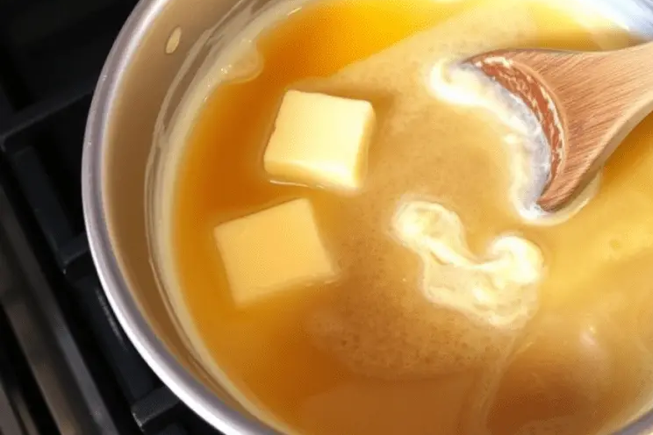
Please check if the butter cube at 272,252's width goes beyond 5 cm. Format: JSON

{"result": false}

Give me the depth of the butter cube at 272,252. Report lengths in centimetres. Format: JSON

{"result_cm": 36.2}

